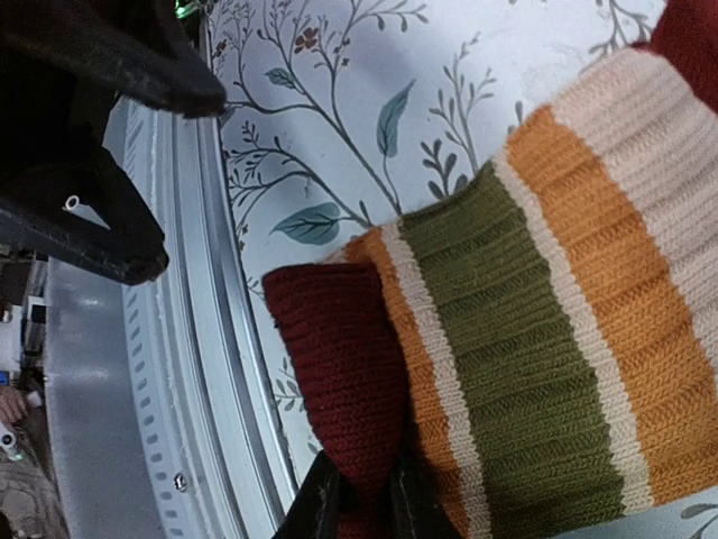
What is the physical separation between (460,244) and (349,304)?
30 millimetres

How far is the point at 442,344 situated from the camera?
86 mm

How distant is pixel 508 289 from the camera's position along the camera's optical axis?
7.8 cm

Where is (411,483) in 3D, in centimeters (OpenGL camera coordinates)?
(1.1, -4.6, -7.2)

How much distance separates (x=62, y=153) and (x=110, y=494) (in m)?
0.277

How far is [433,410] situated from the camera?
0.084 meters

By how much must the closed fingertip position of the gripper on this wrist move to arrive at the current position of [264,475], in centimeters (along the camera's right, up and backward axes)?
(-3.9, -2.9, -3.7)

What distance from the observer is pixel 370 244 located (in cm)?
10.4

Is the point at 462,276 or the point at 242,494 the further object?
the point at 242,494

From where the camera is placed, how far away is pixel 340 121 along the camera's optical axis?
133 mm

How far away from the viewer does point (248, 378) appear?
14.1 cm

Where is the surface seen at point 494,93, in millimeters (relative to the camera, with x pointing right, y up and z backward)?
(39, 50, -99)

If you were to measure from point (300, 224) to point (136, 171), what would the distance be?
0.638 feet

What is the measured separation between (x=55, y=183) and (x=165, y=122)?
6.33 inches

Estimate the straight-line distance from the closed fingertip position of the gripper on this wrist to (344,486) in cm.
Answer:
1.9

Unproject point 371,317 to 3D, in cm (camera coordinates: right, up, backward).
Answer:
(0.3, -1.2, -9.3)

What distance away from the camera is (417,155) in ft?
0.366

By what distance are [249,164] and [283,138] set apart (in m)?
0.022

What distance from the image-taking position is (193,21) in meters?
0.246

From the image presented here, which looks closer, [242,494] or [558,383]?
[558,383]

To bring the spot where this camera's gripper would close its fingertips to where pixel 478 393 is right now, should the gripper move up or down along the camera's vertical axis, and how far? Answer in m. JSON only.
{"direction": "up", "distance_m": 0.024}

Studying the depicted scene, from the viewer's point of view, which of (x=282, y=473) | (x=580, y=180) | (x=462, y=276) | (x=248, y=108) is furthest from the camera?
(x=248, y=108)

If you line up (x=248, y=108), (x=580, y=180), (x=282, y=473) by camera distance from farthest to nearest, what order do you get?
(x=248, y=108), (x=282, y=473), (x=580, y=180)

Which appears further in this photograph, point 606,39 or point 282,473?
point 282,473

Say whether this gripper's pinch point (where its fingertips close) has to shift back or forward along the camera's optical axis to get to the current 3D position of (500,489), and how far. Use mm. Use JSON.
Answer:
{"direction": "back", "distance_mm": 23}

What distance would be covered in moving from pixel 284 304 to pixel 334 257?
3.0 cm

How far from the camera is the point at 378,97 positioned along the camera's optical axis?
0.408 ft
